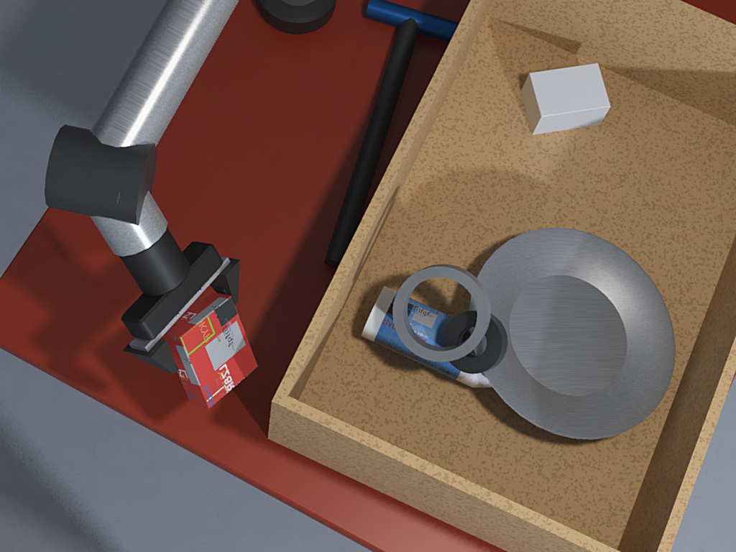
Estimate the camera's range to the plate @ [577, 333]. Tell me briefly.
4.6 ft.
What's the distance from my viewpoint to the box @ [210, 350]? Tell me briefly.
Depth: 4.1 ft.
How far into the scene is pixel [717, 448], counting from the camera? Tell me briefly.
I'd estimate 7.7 ft.
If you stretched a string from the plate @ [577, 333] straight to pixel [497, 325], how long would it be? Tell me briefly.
The distance is about 0.4 ft.
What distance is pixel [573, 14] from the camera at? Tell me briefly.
The depth is 4.9 ft.
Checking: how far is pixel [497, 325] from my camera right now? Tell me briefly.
The camera is 4.3 ft from pixel [497, 325].
